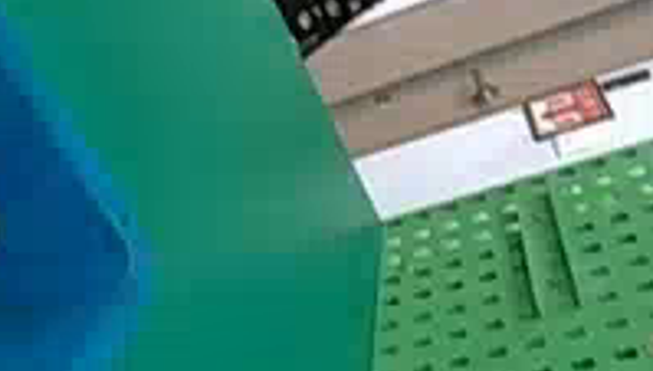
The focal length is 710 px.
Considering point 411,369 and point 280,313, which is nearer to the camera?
point 280,313

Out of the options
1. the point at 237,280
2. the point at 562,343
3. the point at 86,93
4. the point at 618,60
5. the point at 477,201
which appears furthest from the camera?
the point at 618,60

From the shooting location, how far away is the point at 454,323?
3.151 feet

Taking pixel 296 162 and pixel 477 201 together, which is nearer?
pixel 296 162

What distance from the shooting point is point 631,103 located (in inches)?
55.76

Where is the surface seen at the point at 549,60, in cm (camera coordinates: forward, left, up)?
(172.3, -55.3, 30.8)

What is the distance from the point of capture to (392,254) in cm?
115.3

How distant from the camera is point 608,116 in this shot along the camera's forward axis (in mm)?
1415

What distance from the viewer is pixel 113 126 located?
0.592 m

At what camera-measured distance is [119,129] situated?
1.963 ft

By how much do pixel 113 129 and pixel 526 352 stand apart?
56.1 cm

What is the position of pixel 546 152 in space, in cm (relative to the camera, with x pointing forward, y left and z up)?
(140.9, -44.5, 6.6)

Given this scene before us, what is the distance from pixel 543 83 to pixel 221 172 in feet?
3.643

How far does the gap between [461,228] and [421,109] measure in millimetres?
715

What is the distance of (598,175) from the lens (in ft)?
3.563

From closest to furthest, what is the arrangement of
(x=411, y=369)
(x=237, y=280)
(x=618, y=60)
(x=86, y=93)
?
(x=86, y=93), (x=237, y=280), (x=411, y=369), (x=618, y=60)

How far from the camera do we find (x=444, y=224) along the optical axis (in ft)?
3.802

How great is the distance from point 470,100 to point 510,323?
2.973 ft

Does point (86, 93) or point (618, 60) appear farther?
point (618, 60)

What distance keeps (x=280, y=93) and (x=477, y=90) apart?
875 mm

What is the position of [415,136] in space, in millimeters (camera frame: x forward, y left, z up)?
(1697, -215, 118)

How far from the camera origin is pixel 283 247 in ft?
2.737

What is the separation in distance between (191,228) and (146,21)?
8.52 inches
